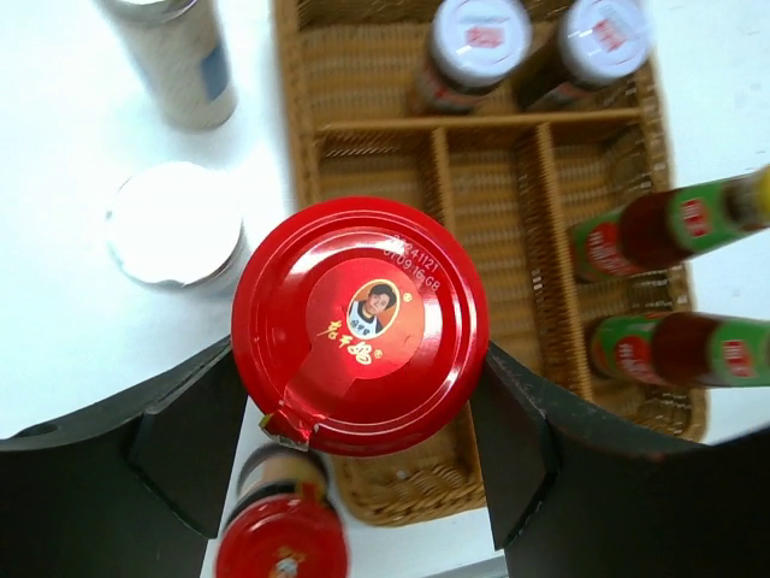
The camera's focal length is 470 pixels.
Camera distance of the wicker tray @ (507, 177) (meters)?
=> It's roughly 0.401 meters from the lens.
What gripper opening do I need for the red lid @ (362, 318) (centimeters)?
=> 6.7 centimeters or so.
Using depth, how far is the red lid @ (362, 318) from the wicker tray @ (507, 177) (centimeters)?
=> I get 31.9 centimeters.
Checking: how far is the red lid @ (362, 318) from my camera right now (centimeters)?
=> About 12.2 centimeters.
